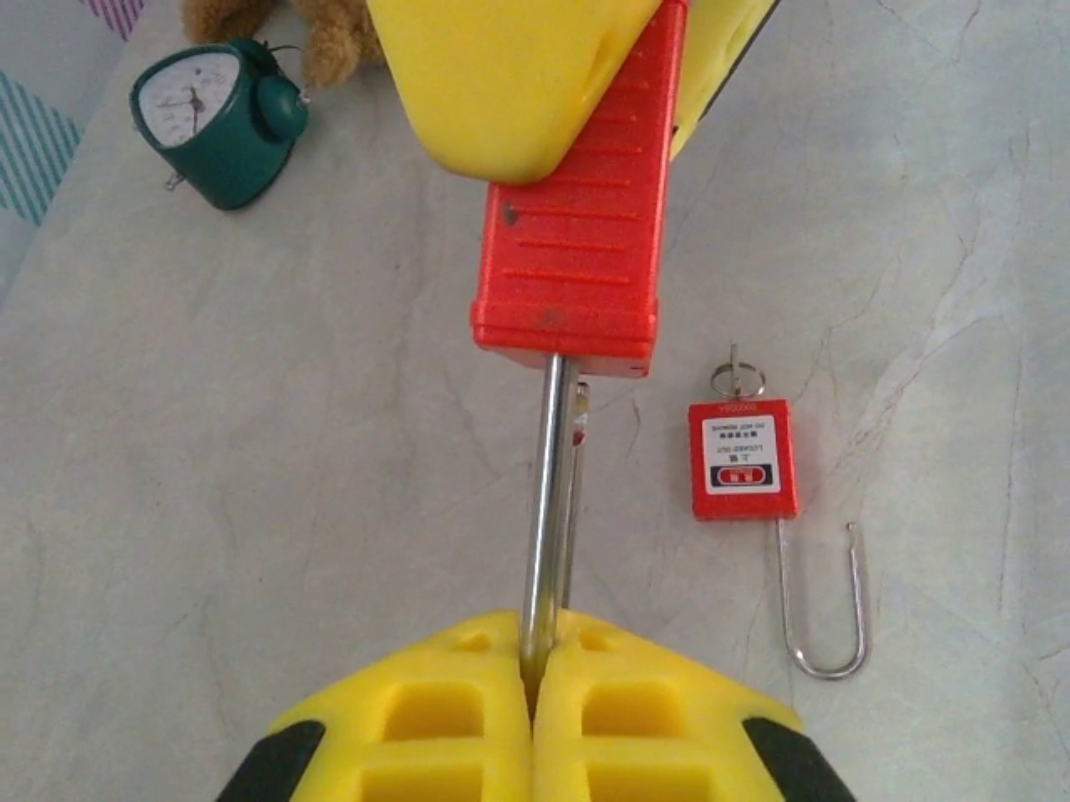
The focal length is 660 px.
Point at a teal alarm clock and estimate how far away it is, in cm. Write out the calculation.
Location: (218, 107)
Opposite edges: (172, 56), (278, 174)
Apparent span = √((278 - 172)² + (174 - 56)²) = 159 px
Actual span ≈ 9.4 cm
Depth = focal length × actual span / apparent span = 660 × 9.4 / 159 = 39.0 cm
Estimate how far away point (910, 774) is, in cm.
22.3
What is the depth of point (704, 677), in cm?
7.1
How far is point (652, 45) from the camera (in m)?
0.069
